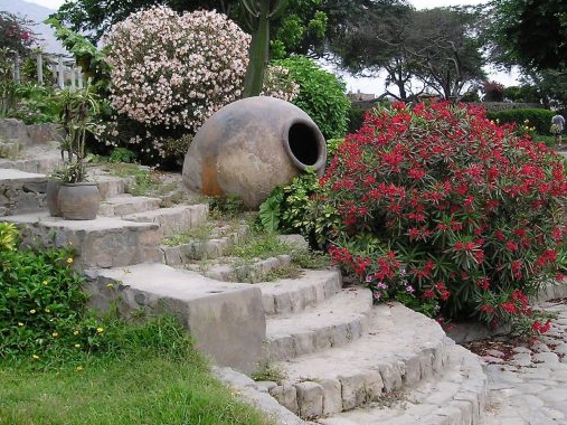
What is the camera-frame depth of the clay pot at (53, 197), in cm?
574.2
